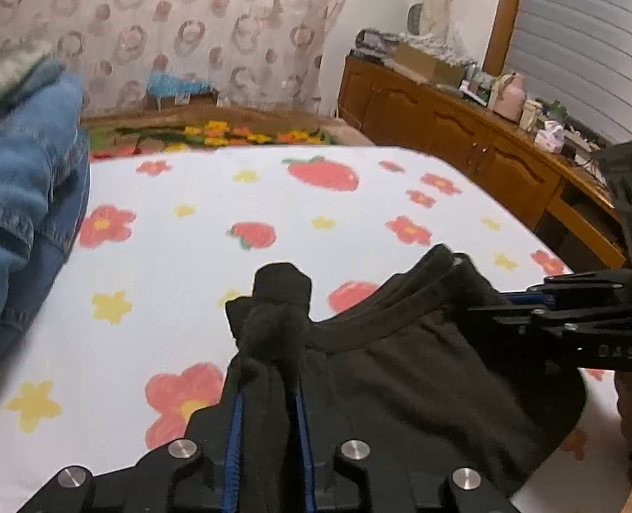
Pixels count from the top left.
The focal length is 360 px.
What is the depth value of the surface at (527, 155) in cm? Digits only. 117.5
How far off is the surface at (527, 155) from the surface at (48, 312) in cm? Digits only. 145.5
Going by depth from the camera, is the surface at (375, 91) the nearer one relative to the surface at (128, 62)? No.
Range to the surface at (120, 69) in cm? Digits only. 146.1
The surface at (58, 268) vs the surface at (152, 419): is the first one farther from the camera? Yes.
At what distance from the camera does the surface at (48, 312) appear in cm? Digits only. 16.3
